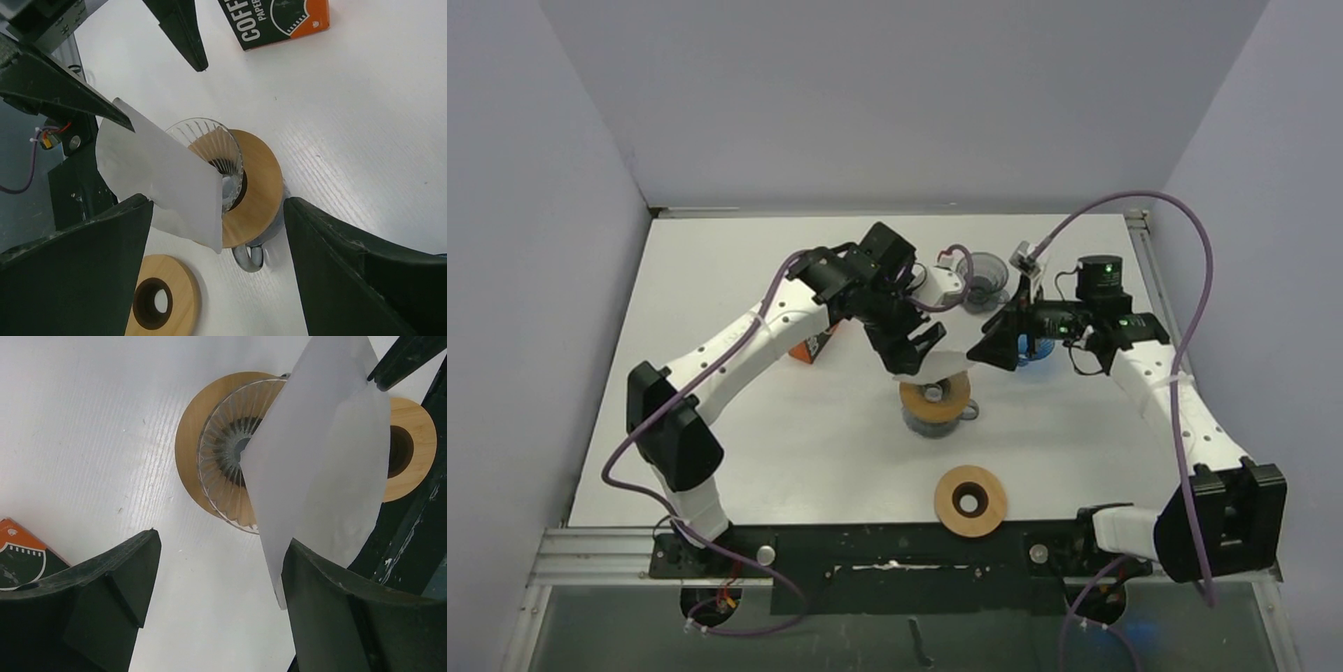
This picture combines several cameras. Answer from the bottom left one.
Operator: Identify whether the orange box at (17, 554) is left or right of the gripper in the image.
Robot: Left.
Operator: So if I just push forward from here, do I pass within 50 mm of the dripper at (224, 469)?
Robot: Yes.
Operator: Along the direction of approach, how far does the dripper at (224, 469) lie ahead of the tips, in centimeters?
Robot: 7.8 cm.
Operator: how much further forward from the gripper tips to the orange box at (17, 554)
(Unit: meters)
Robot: 0.058 m.
